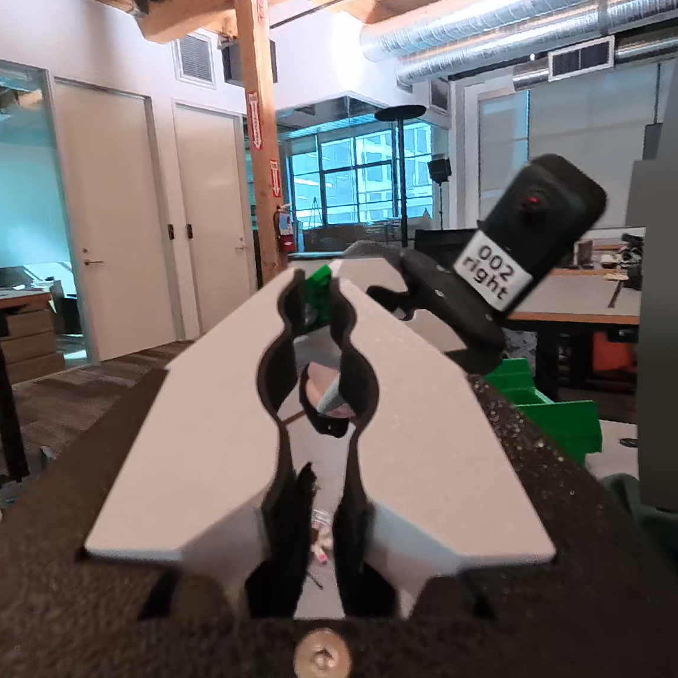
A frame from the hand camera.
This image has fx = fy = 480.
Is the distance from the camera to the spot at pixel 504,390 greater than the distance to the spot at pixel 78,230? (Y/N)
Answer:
N
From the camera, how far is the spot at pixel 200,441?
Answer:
0.079 m
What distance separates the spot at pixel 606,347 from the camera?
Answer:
2.554 m
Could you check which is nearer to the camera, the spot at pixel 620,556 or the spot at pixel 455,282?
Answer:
the spot at pixel 620,556
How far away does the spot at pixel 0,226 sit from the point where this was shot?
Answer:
3.510 m
